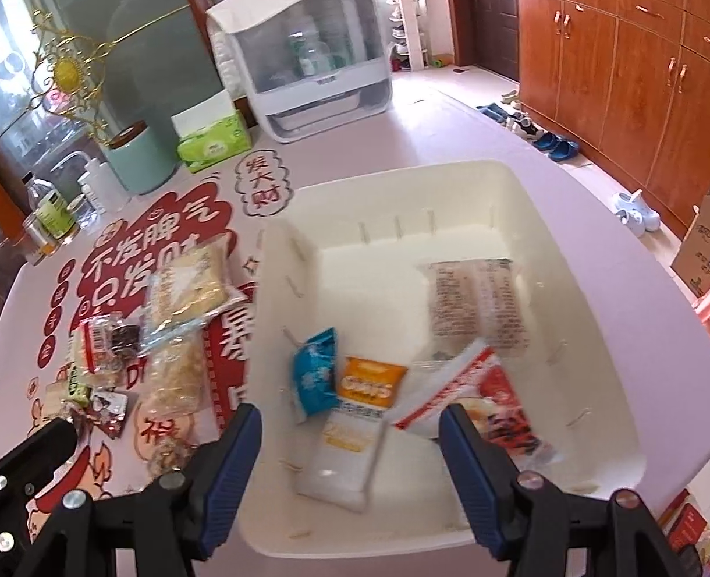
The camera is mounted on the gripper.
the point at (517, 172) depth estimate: 440 mm
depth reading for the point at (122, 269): 482 mm
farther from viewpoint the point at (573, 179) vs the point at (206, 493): the point at (573, 179)
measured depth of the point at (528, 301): 307 mm
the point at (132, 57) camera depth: 505 mm
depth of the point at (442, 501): 219 mm
